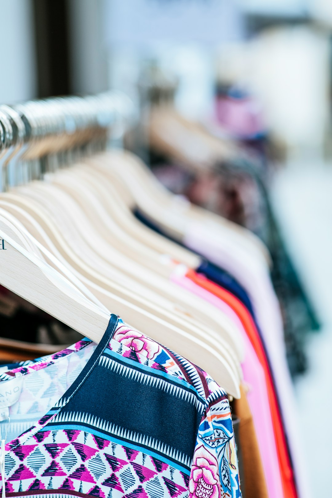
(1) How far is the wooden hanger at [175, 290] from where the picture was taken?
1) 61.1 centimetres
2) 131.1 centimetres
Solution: 1) 61.1 centimetres
